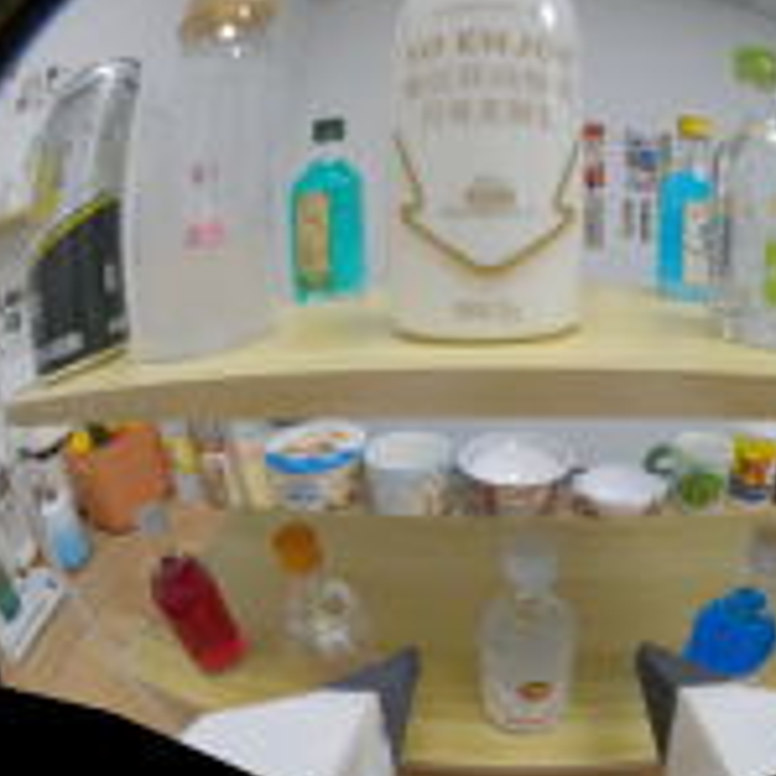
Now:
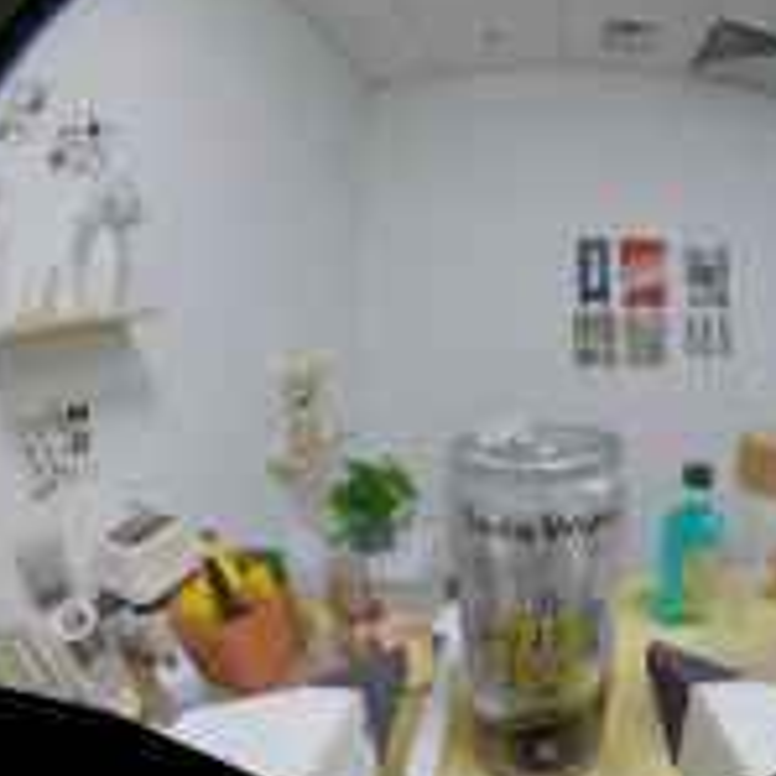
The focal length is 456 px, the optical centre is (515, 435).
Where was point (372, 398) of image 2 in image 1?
hidden
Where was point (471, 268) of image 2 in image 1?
hidden
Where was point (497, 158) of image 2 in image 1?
hidden
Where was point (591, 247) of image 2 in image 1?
hidden
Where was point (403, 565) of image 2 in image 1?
hidden
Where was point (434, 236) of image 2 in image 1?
[369, 125]
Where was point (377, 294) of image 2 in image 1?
hidden
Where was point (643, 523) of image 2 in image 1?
hidden
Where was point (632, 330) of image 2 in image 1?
hidden
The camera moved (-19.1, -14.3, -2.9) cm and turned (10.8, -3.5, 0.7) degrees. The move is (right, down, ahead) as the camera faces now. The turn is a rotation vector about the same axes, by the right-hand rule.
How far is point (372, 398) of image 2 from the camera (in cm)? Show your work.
Same point in image 1: hidden, so can't triangulate
Depth ≈ 201.3 cm
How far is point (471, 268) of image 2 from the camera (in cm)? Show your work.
Same point in image 1: hidden, so can't triangulate
Depth ≈ 184.9 cm
